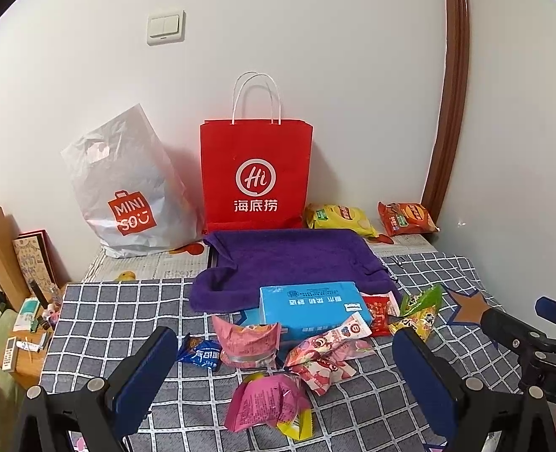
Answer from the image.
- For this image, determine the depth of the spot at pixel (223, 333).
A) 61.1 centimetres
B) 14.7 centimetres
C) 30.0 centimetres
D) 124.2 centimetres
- C
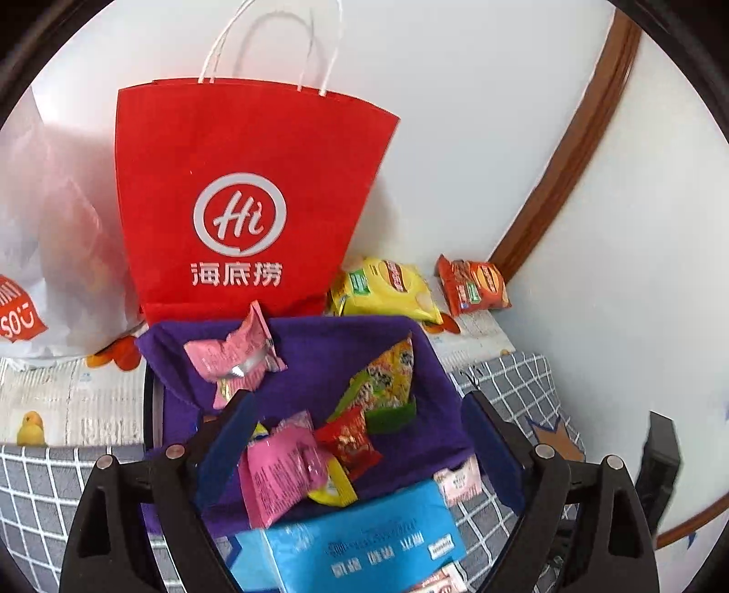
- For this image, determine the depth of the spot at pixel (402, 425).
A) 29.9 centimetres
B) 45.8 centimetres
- A
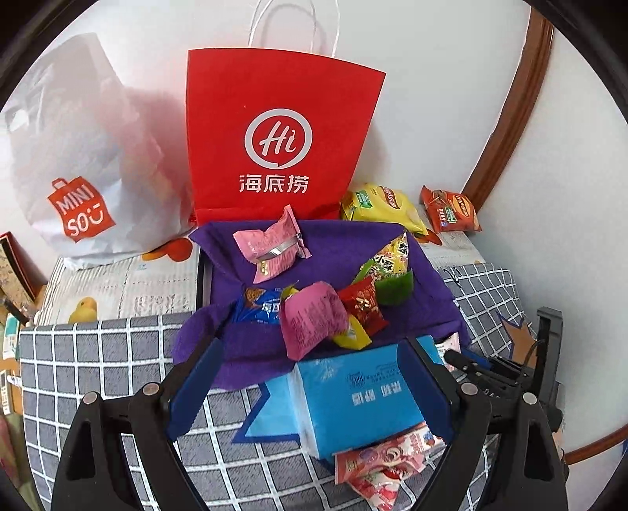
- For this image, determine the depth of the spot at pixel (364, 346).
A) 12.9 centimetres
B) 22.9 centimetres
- B
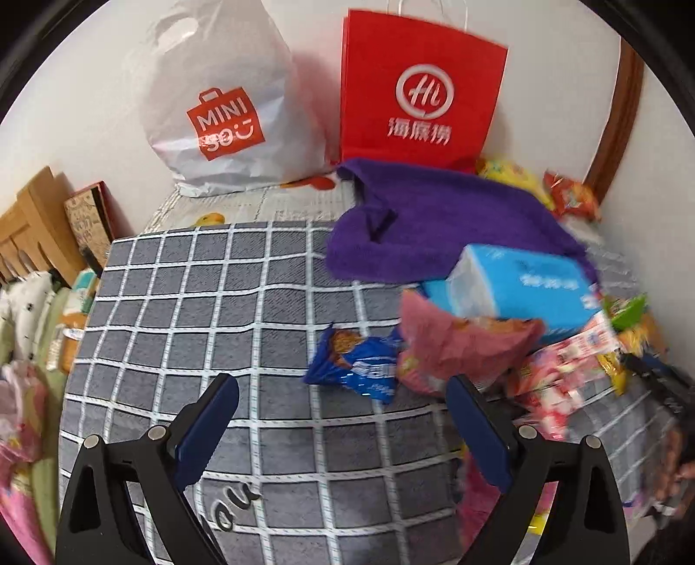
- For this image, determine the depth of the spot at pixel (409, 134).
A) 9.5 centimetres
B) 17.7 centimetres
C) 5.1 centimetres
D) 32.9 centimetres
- D
